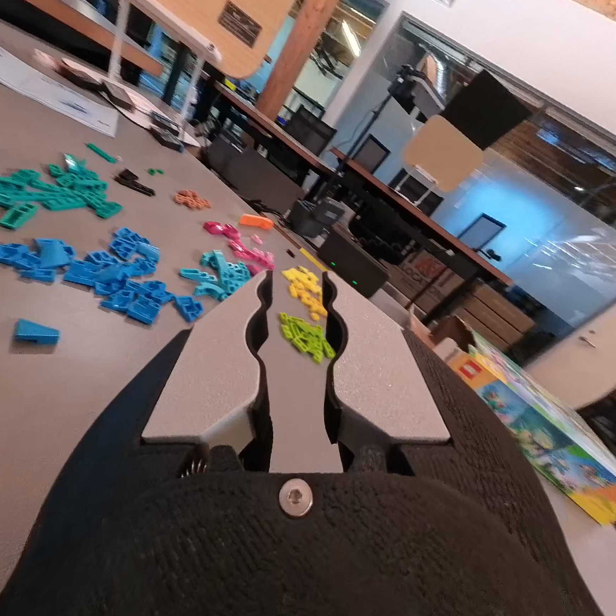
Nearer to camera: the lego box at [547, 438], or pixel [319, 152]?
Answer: The lego box at [547, 438] is nearer.
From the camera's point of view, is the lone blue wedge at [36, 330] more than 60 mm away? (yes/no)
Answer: Yes
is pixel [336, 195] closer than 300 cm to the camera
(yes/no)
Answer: Yes
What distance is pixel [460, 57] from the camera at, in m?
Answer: Around 3.130 m.
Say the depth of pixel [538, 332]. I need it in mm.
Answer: About 3420 mm.
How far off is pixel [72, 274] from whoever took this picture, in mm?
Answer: It's 174 mm away.
